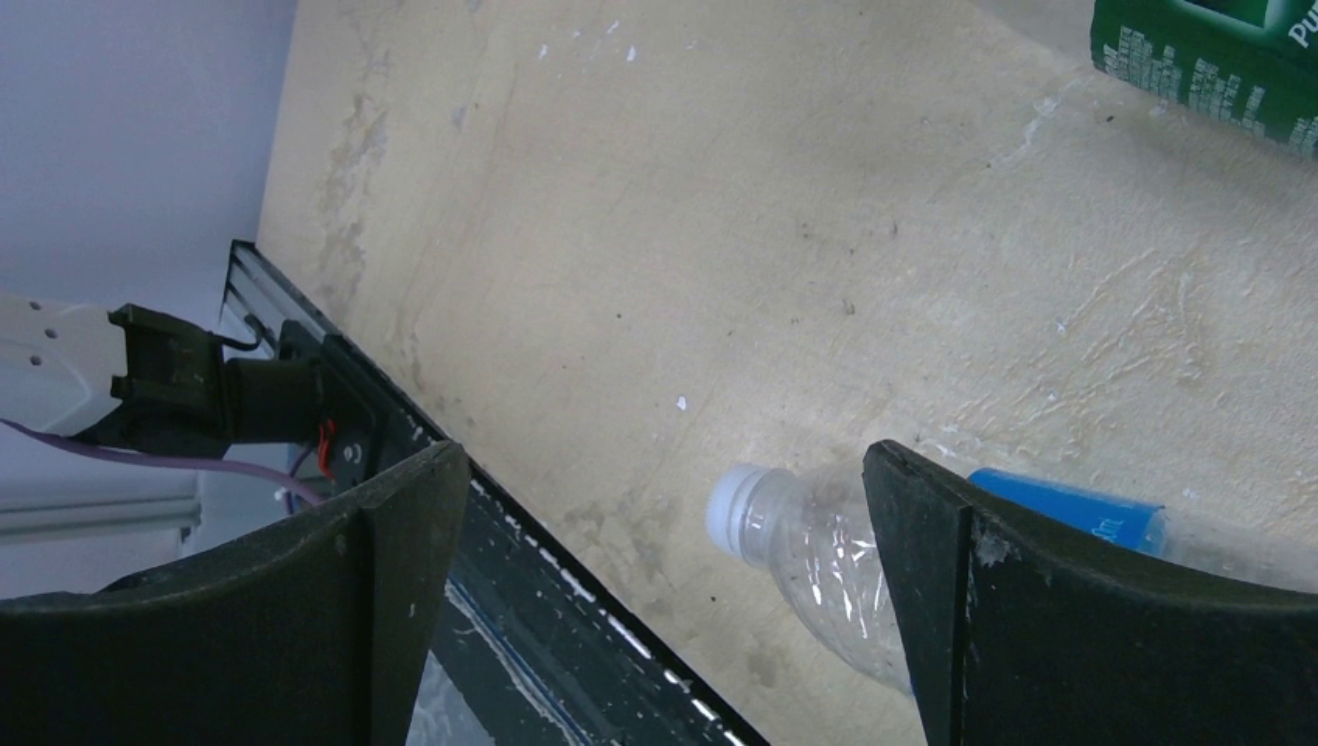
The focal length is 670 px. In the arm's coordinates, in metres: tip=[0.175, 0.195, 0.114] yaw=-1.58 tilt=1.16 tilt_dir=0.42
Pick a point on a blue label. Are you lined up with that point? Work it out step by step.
Blue label: pixel (1110, 516)
Where the gripper would land if lowered vertically: (881, 449)
Gap right in the picture ≈ 0.073 m
Gap up in the picture ≈ -0.013 m
Picture right, in the arm's axes = (cos(yaw), sin(yaw)) = (cos(-1.58), sin(-1.58)) = (-0.009, -1.000)
Picture up, in the arm's axes = (-sin(yaw), cos(yaw)) = (1.000, -0.009)
Move = gap right × picture right + gap up × picture up = 0.073 × (-0.009, -1.000) + (-0.013) × (1.000, -0.009) = (-0.014, -0.073) m
Goal = tip + move = (0.175, 0.195) + (-0.014, -0.073) = (0.161, 0.122) m
Length of the move = √((-0.014)² + (-0.073)²) = 0.074 m
Lined up (within 0.02 m)? 0.074 ≥ 0.02, so no
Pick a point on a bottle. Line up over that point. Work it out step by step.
Bottle: pixel (788, 524)
Where the gripper would land if lowered vertically: (881, 449)
Gap right in the picture ≈ -0.007 m
Gap up in the picture ≈ -0.021 m
Picture right, in the arm's axes = (cos(yaw), sin(yaw)) = (cos(-1.58), sin(-1.58)) = (-0.009, -1.000)
Picture up, in the arm's axes = (-sin(yaw), cos(yaw)) = (1.000, -0.009)
Move = gap right × picture right + gap up × picture up = -0.007 × (-0.009, -1.000) + (-0.021) × (1.000, -0.009) = (-0.021, 0.007) m
Goal = tip + move = (0.175, 0.195) + (-0.021, 0.007) = (0.154, 0.202) m
Length of the move = √((-0.021)² + 0.007²) = 0.022 m
Already lined up (within 0.02 m)? 0.022 ≥ 0.02, so no
